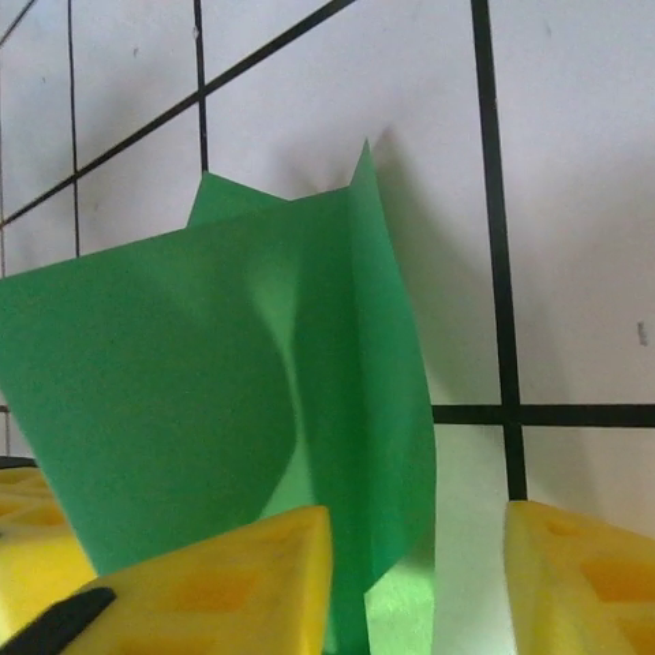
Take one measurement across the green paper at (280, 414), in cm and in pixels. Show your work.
Physical size ≈ 6.6 cm
Endpoints: (49, 477), (423, 376)
Apparent size = √((423 − 49)² + (477 − 376)²) = 387 px
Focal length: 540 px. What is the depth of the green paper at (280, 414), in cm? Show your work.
Depth = focal length × physical size / apparent size = 540 × 6.6 / 387 = 9.2 cm
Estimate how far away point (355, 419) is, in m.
0.115
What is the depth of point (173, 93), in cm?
17.9
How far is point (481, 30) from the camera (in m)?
0.107
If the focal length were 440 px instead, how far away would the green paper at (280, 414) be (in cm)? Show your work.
Depth = focal length × physical size / apparent size = 440 × 6.6 / 387 = 7.5 cm
